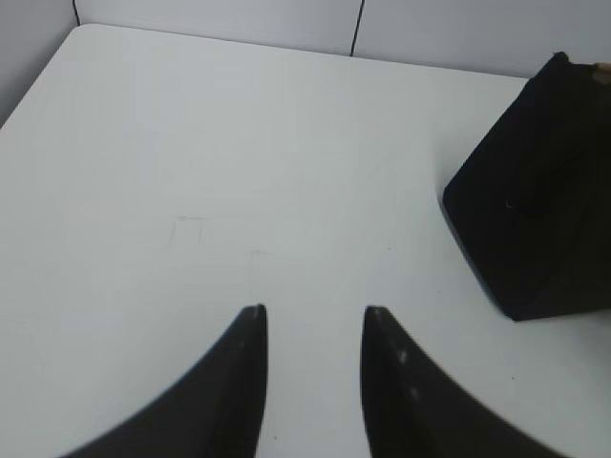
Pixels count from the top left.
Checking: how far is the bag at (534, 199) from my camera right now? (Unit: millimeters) 379 millimetres.
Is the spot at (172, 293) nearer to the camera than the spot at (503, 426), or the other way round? The spot at (503, 426).
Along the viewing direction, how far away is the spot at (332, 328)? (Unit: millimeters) 395 millimetres.
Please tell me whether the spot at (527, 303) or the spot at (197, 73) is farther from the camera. The spot at (197, 73).
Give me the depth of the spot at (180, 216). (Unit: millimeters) 461 millimetres.
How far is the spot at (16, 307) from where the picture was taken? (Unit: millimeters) 378 millimetres.
